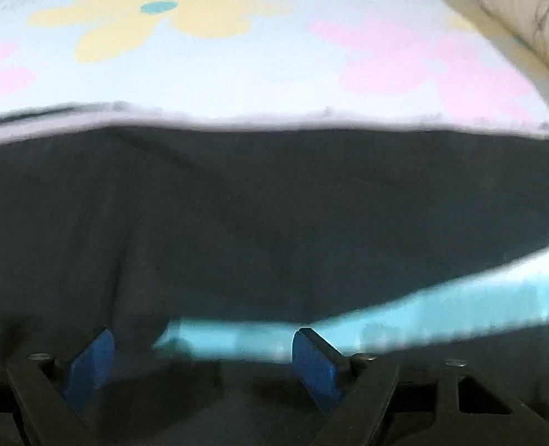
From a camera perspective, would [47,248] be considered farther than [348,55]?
No

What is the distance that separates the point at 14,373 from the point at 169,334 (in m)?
0.15

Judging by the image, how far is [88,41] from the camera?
43.1cm

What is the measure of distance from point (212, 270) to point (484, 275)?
0.682ft

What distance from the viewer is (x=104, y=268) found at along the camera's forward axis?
25.0cm

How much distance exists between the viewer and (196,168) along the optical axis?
315 mm

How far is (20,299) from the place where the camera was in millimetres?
226

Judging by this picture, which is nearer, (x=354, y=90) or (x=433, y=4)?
(x=354, y=90)

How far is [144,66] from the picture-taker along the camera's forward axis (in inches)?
15.99

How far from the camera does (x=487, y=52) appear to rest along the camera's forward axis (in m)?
0.56

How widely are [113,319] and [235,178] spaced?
141 mm

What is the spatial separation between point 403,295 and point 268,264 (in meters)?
0.10

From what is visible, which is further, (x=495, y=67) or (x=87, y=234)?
(x=495, y=67)

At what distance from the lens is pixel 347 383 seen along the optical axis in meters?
0.10

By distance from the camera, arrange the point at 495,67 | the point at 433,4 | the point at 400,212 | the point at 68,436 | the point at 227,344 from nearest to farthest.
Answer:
1. the point at 68,436
2. the point at 227,344
3. the point at 400,212
4. the point at 495,67
5. the point at 433,4

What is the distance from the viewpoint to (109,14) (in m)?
0.48

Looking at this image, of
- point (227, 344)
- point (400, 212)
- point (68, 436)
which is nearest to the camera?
point (68, 436)

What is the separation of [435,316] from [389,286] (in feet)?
0.13

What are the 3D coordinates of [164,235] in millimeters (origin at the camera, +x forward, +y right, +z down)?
(273, -74, 8)

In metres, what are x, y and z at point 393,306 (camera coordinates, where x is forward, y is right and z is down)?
(0.266, 0.081, 0.054)

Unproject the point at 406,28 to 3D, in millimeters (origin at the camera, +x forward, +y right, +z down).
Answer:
(546, 205, -285)

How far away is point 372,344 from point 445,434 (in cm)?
18.7

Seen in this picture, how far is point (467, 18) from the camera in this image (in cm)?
62.9
